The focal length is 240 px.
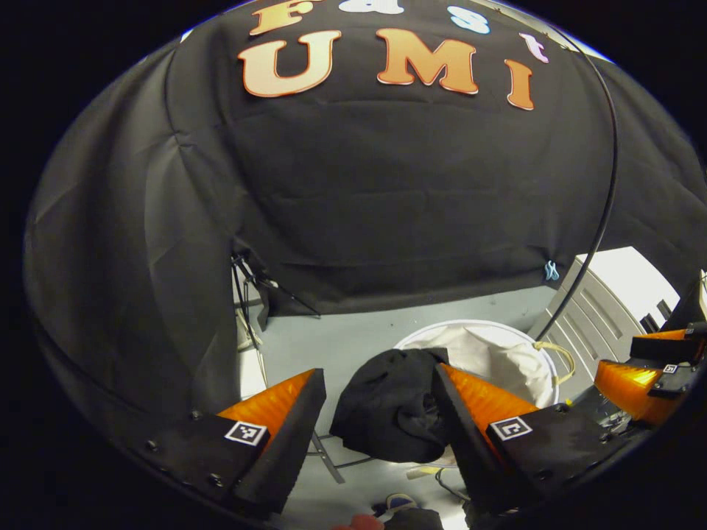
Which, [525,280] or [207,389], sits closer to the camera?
[207,389]

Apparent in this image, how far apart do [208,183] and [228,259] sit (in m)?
0.34

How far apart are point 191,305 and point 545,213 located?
148.1 cm

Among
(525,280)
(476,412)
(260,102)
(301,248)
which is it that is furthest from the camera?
(525,280)

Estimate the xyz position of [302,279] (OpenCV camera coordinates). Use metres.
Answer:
(-0.230, 0.072, 1.033)

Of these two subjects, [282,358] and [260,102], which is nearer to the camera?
[260,102]

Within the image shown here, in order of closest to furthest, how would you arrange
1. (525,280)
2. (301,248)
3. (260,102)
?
1. (260,102)
2. (301,248)
3. (525,280)

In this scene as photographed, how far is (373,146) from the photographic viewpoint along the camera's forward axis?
65.8cm

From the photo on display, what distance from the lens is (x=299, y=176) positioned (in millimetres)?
720

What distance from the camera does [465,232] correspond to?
2.887 ft

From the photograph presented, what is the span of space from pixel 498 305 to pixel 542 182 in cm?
78.1

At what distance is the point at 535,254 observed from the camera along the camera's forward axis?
3.131 feet

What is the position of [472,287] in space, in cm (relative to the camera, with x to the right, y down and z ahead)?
(61.3, 13.2, 110.3)

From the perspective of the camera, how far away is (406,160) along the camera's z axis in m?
0.69

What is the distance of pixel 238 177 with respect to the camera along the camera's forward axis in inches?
27.92

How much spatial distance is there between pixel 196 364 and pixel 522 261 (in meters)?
1.52

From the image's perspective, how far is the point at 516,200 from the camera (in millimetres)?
761

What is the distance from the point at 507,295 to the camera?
1154mm

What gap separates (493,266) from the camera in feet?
3.31

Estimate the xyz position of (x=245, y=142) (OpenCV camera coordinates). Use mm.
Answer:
(-365, -456, 620)

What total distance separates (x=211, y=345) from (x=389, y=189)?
2.981 ft

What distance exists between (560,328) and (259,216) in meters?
1.20

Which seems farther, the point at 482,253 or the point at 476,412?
the point at 482,253
